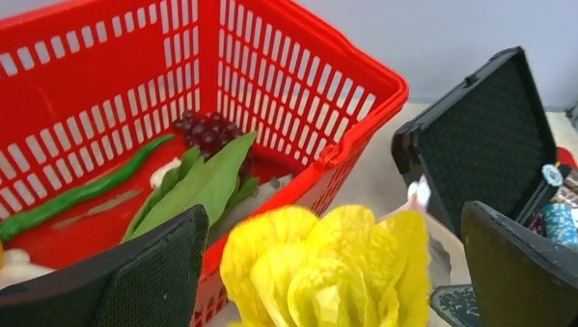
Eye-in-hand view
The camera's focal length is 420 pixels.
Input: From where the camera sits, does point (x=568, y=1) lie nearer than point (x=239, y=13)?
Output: No.
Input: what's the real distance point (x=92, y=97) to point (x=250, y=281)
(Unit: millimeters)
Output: ~356 mm.
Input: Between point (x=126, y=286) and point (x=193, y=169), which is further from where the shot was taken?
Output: Point (x=193, y=169).
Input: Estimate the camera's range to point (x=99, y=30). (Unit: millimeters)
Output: ~481 mm.
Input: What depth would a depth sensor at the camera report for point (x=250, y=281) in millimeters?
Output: ~266 mm.
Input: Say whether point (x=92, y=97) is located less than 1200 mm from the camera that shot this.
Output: Yes.
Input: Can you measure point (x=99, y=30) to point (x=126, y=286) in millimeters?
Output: ~458 mm.
